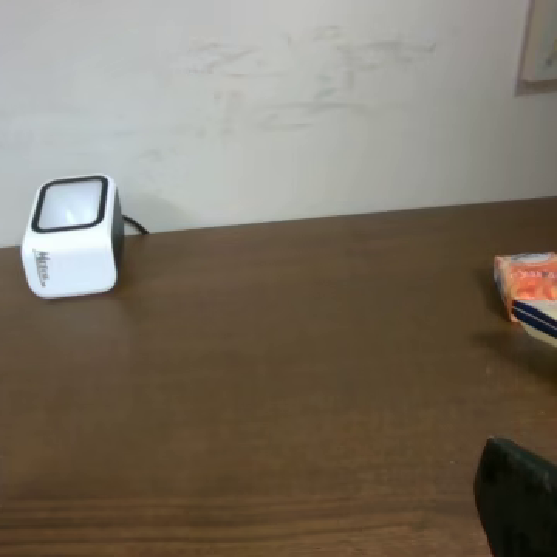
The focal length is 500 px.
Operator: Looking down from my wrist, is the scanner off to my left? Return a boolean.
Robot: True
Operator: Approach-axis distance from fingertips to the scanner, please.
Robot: Around 38.9 cm to go.
